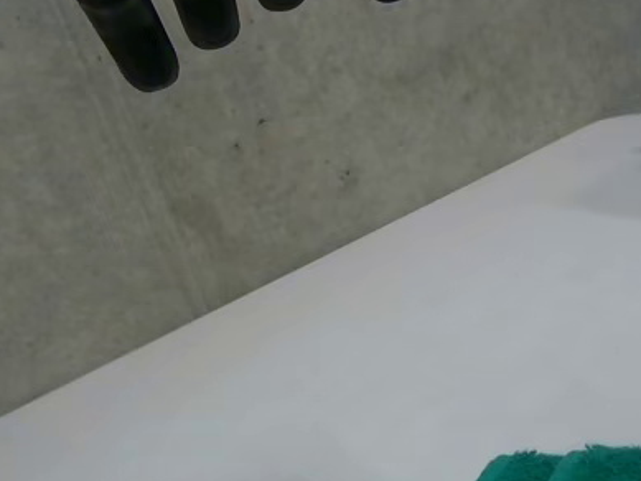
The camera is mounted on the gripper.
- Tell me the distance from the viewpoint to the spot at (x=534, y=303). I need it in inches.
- 17 inches
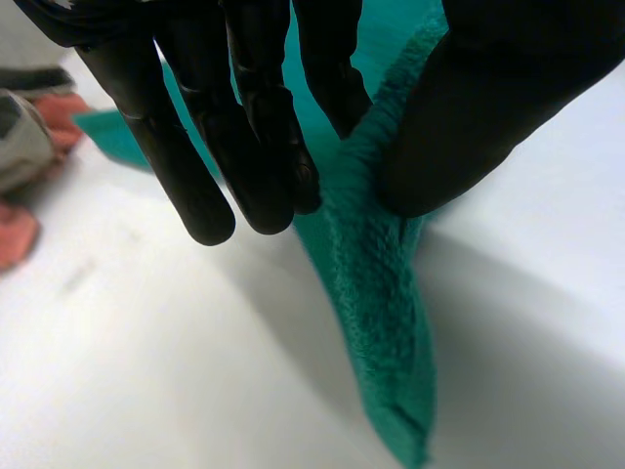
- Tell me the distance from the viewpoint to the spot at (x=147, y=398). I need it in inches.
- 7 inches
